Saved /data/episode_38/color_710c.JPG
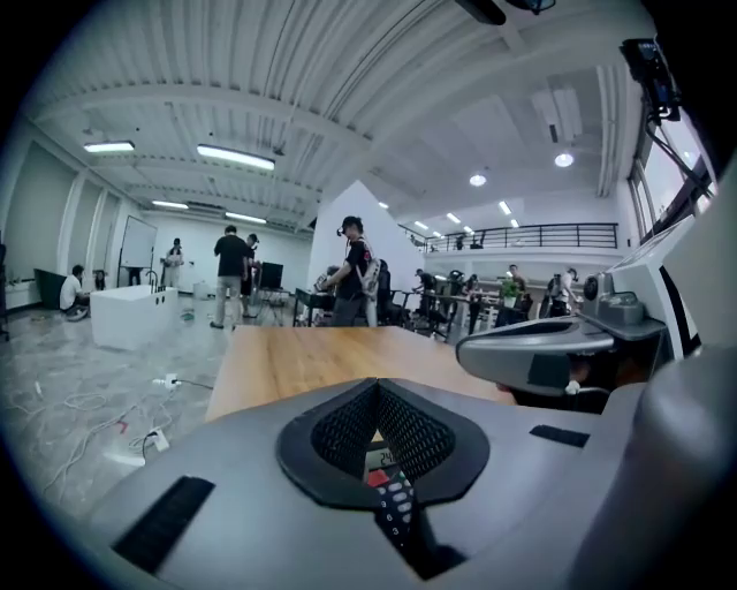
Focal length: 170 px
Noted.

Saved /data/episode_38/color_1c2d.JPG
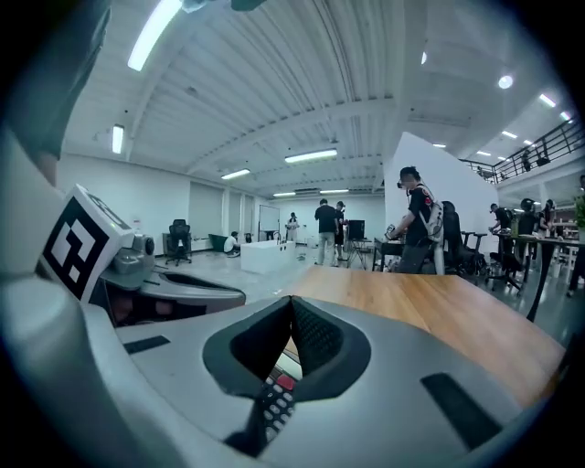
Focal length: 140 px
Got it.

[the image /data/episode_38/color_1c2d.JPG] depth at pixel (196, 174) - 4.19 meters
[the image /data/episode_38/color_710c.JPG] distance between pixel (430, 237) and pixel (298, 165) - 5.36 meters
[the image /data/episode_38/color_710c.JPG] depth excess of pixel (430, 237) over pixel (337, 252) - 3.32 meters
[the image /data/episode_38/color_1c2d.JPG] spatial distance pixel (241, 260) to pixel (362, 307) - 3.18 meters
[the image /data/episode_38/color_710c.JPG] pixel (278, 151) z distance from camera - 1.70 meters
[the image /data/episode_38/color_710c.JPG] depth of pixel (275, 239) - 5.10 meters
